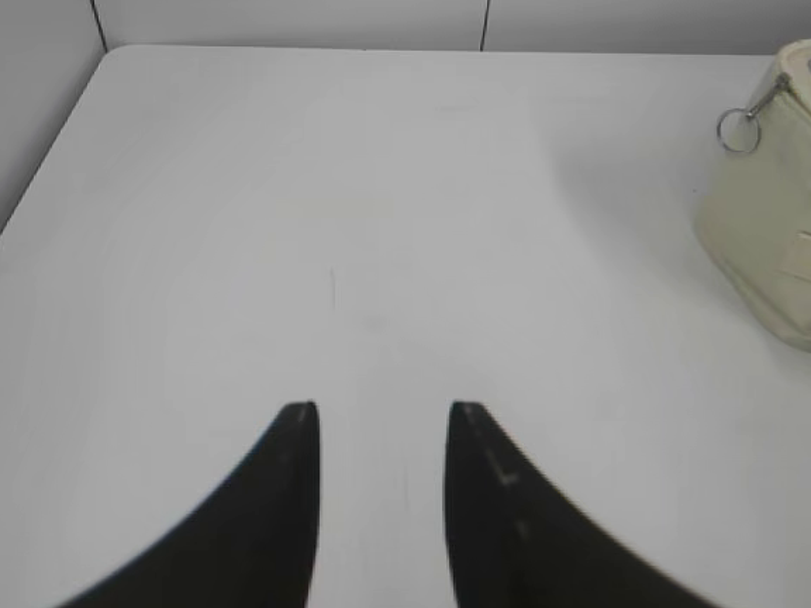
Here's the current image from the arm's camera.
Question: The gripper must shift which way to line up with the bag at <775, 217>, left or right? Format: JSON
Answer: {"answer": "right"}

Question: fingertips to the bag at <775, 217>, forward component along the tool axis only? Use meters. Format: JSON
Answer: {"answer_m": 0.312}

